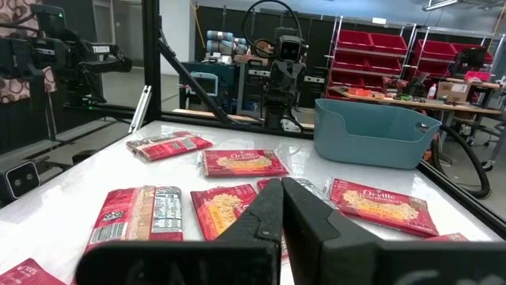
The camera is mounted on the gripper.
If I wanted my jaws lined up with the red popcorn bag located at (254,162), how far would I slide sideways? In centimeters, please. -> Around 1.2 cm to the left.
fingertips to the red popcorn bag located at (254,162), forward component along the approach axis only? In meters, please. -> 0.382 m in the pointing direction.
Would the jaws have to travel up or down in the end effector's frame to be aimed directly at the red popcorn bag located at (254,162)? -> It's down.
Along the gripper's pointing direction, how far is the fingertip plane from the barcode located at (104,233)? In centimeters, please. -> It's 14.3 cm.
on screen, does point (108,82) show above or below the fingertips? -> Point (108,82) appears above the fingertips in the photo.
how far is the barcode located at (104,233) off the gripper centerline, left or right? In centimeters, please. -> I'd say 18.4 cm to the left.
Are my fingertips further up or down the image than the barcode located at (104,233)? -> In the image, the fingertips appear further up.
